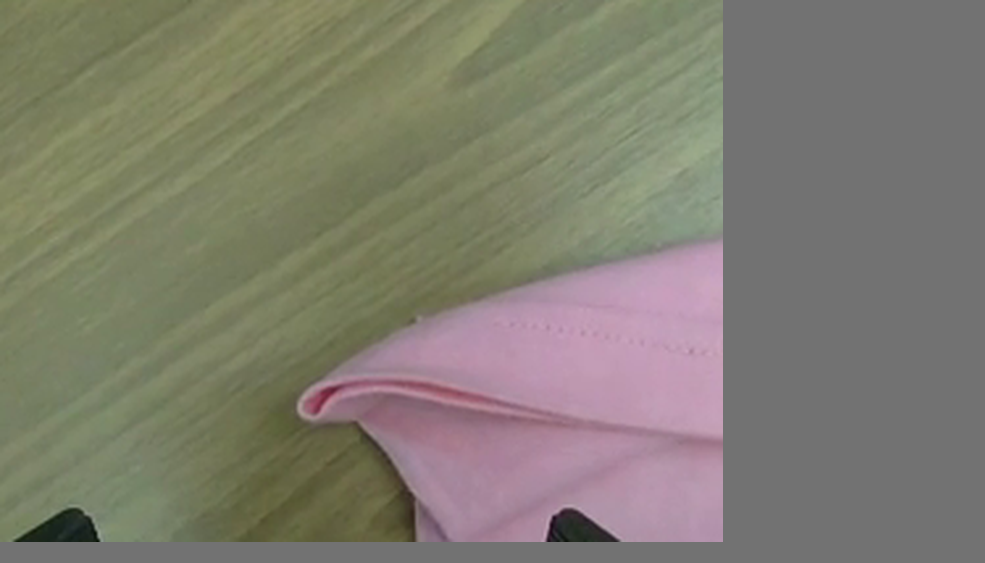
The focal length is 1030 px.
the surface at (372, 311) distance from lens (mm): 216
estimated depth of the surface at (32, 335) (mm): 216
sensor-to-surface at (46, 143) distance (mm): 221
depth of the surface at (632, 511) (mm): 210
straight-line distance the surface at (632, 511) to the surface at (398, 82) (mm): 102
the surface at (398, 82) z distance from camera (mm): 222
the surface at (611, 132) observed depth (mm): 220
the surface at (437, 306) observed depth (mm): 216
